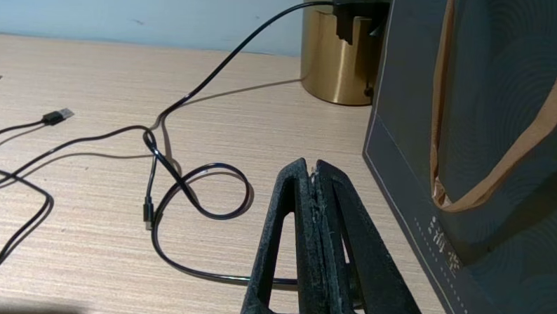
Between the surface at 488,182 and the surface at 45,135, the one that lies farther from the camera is the surface at 45,135.
